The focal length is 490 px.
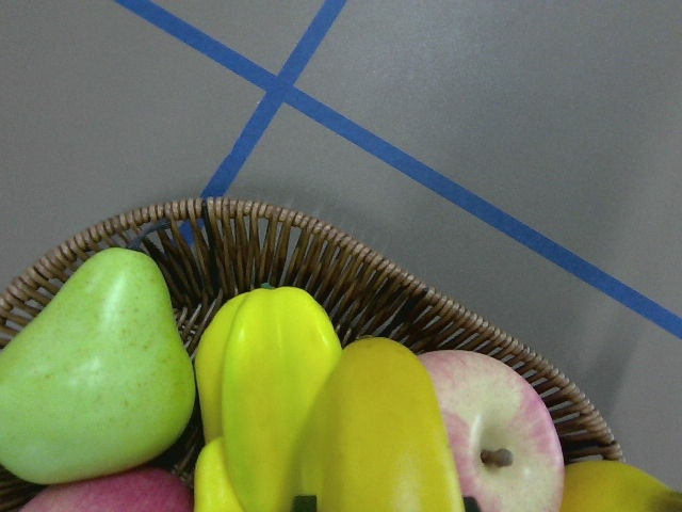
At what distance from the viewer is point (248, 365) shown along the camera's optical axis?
180 mm

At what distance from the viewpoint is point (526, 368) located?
0.709ft

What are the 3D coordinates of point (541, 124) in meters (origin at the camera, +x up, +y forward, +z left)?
(0.072, 0.271, -0.110)

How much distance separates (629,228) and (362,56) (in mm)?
173

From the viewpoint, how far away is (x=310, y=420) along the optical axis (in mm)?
176

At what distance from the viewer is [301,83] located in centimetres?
26.3

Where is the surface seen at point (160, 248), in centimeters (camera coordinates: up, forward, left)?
(0.3, 22.4, 8.2)

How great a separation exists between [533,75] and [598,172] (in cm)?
6.5

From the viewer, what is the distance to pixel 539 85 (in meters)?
0.273

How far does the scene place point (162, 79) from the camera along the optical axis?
258 mm

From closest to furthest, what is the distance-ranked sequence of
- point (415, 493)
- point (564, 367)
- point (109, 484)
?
point (415, 493) < point (109, 484) < point (564, 367)

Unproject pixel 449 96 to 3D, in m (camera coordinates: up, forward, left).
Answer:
(0.086, 0.268, -0.059)

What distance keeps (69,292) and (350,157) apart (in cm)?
14.7

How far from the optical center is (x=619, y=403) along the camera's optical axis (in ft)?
0.853

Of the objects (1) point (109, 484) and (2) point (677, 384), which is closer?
(1) point (109, 484)

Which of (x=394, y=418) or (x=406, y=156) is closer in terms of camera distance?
(x=394, y=418)

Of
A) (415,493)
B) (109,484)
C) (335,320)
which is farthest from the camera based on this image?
(335,320)

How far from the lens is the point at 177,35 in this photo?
260 mm

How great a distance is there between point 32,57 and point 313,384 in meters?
0.225

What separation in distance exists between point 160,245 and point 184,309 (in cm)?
3.5

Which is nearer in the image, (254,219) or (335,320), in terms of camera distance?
(254,219)

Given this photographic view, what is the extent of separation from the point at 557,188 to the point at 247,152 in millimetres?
168

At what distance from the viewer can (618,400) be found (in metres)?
0.260
